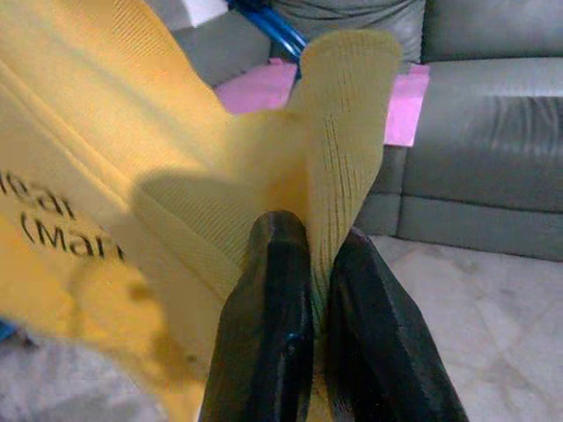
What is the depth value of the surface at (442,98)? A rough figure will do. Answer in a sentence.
The surface at (442,98) sits about 864 millimeters away.
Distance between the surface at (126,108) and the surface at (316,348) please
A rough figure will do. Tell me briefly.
~111 millimeters
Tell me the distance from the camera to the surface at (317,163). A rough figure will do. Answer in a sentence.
That's 83 millimeters.
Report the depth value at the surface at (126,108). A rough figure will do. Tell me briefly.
Estimated at 132 millimeters.
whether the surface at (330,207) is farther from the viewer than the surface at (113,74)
No
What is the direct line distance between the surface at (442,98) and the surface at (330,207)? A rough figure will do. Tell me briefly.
Roughly 918 millimeters in a straight line.
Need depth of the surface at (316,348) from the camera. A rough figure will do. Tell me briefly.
Roughly 69 millimeters.
